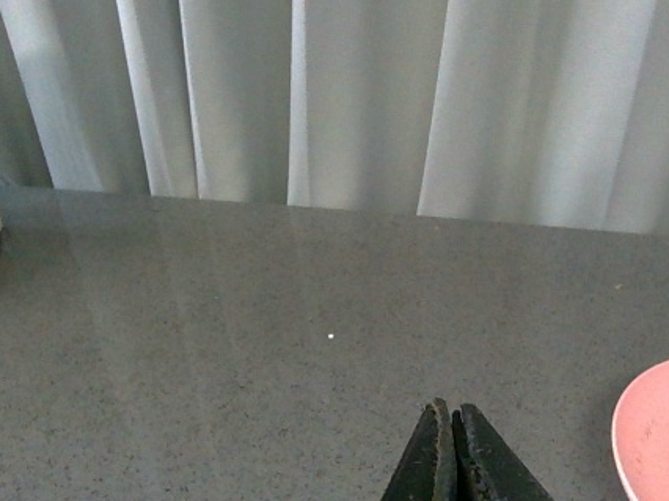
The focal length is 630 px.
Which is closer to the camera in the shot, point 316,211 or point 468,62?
point 468,62

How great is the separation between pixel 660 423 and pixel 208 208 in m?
0.55

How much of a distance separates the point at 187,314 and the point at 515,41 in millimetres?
408

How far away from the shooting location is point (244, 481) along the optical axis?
0.39m

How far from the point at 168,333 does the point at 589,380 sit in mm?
344

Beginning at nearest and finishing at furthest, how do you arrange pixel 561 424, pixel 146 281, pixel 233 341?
pixel 561 424 → pixel 233 341 → pixel 146 281

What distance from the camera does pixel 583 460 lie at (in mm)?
385

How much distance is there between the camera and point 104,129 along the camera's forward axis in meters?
0.77

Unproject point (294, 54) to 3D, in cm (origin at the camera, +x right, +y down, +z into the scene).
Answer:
(-3.9, -19.7, 65.1)

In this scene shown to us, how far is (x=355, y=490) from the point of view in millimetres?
377

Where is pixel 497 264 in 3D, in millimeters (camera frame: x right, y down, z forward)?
(163, 14, 618)

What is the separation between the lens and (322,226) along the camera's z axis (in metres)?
0.71

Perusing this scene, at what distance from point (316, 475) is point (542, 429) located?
15.7 centimetres

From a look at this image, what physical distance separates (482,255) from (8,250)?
0.50 meters

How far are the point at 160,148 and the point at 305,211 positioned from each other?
0.593ft

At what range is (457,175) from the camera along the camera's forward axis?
2.274 feet

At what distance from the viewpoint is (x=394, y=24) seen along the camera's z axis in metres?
0.64

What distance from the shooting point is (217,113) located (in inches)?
28.13

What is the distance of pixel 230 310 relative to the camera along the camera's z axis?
0.57m

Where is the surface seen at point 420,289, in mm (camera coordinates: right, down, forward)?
(81, 37, 584)

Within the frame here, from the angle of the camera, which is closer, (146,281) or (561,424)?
(561,424)

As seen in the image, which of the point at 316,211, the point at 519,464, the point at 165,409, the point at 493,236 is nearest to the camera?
the point at 519,464

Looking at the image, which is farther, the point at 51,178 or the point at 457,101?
the point at 51,178
